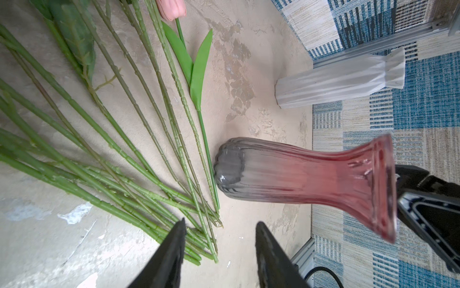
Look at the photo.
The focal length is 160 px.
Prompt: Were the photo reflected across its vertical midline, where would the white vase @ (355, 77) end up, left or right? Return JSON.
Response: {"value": "left"}

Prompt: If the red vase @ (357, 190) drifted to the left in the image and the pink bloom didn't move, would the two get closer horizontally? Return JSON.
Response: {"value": "yes"}

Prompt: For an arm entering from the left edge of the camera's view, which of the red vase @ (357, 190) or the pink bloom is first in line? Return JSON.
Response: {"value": "the pink bloom"}

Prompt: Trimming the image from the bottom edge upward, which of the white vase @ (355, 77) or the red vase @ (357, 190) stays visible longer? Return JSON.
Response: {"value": "the white vase"}

